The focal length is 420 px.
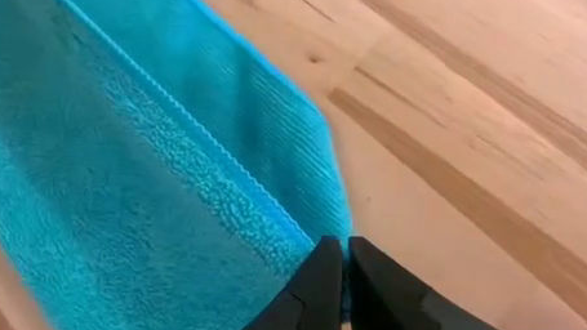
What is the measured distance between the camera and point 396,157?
0.575ft

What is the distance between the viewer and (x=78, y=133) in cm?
20.5

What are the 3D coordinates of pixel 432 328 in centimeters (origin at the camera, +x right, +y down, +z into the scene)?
(2.0, 2.4, 5.9)

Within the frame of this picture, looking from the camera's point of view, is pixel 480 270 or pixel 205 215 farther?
pixel 205 215

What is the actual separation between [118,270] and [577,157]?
0.20 m

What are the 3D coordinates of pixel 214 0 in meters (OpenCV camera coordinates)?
(-0.039, -0.081, 0.212)

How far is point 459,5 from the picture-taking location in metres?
0.18

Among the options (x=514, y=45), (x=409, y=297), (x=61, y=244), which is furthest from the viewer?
(x=61, y=244)

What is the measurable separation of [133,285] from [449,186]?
14.2cm

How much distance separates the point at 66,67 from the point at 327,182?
5.68 inches

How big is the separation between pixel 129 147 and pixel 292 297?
5.89 inches

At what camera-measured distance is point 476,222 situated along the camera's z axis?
0.16 m

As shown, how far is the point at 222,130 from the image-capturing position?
7.41 inches

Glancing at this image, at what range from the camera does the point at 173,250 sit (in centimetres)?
18.1

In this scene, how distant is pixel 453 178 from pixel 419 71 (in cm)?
4.9

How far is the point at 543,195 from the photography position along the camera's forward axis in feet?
0.52

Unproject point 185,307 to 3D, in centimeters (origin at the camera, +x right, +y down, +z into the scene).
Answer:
(-4.6, 6.0, 17.5)

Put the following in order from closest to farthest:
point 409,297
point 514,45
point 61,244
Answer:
point 409,297
point 514,45
point 61,244

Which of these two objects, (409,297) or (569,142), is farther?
(569,142)

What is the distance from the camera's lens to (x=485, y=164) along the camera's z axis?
16.7 centimetres

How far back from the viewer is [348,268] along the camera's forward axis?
0.290ft

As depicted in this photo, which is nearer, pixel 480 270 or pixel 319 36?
pixel 480 270

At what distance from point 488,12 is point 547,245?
10.1 cm
